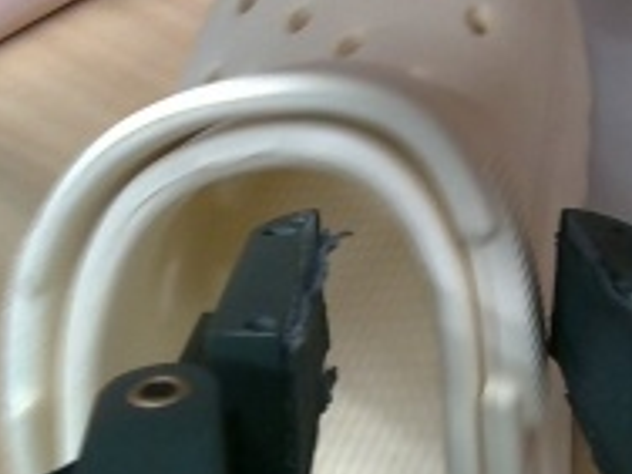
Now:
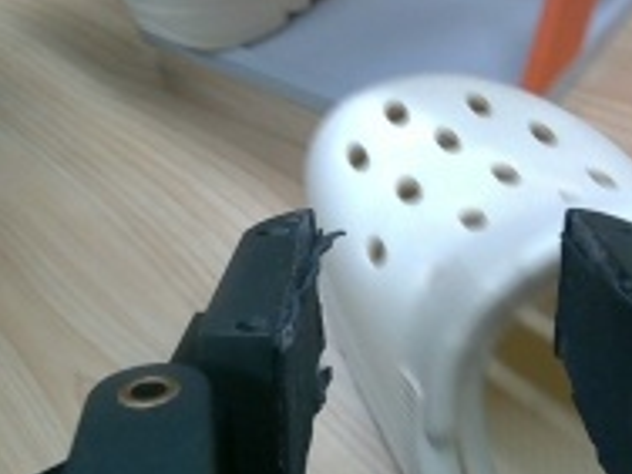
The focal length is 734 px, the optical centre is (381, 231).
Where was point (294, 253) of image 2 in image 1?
on the gripper
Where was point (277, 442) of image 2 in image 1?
on the gripper
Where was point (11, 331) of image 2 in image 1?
out of view
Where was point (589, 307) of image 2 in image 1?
on the gripper
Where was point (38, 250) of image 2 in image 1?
out of view
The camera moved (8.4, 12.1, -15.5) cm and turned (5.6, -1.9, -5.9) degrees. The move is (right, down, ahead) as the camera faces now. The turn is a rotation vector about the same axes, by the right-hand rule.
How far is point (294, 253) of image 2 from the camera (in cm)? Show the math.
Same point in image 1: it moves with the camera, so can't triangulate
Estimated depth ≈ 9.2 cm
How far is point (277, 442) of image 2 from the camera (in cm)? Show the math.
Same point in image 1: it moves with the camera, so can't triangulate
Estimated depth ≈ 7.5 cm
